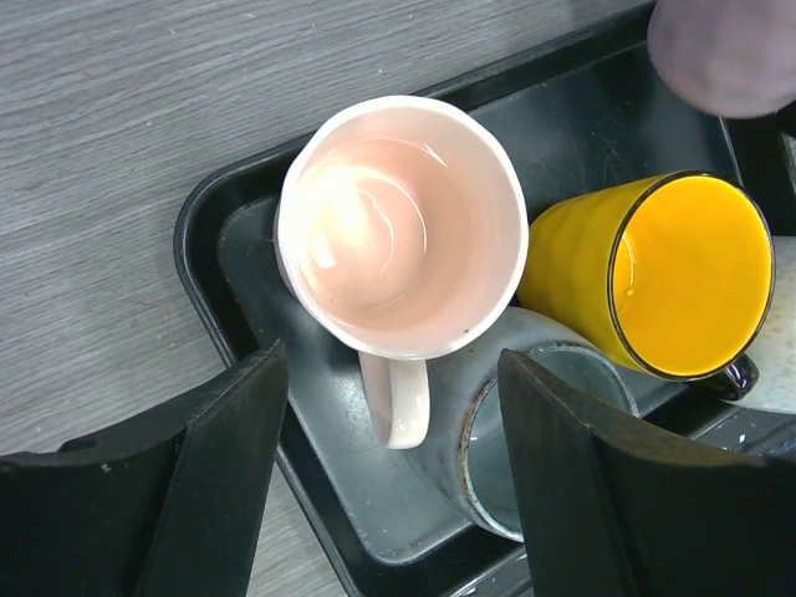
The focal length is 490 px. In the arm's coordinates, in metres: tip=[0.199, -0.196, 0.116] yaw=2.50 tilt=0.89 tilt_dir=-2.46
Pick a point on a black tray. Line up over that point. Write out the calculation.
Black tray: pixel (578, 108)
Where the gripper would land: (382, 351)
Gap right in the image: about 0.137 m
Gap up in the image: about 0.124 m
Image right, in the arm's axes = (cos(yaw), sin(yaw)) = (cos(2.50), sin(2.50)) = (-0.801, 0.598)
Image up, in the arm's axes = (-sin(yaw), cos(yaw)) = (-0.598, -0.801)
Move = gap right * image right + gap up * image up = 0.137 * (-0.801, 0.598) + 0.124 * (-0.598, -0.801) = (-0.184, -0.017) m
New position = tip + move = (0.199, -0.196) + (-0.184, -0.017) = (0.015, -0.213) m
Distance to move = sqrt((-0.184)^2 + (-0.017)^2) = 0.185 m
Lined up already (within 0.02 m)? 0.185 >= 0.02, so no
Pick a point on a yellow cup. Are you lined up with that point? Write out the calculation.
Yellow cup: pixel (653, 266)
Where the gripper would land: (382, 351)
Gap right in the image: about 0.159 m
Gap up in the image: about 0.033 m
Image right, in the arm's axes = (cos(yaw), sin(yaw)) = (cos(2.50), sin(2.50)) = (-0.801, 0.598)
Image up, in the arm's axes = (-sin(yaw), cos(yaw)) = (-0.598, -0.801)
Move = gap right * image right + gap up * image up = 0.159 * (-0.801, 0.598) + 0.033 * (-0.598, -0.801) = (-0.147, 0.069) m
New position = tip + move = (0.199, -0.196) + (-0.147, 0.069) = (0.052, -0.127) m
Distance to move = sqrt((-0.147)^2 + 0.069^2) = 0.162 m
Lined up (within 0.02 m)? 0.162 >= 0.02, so no
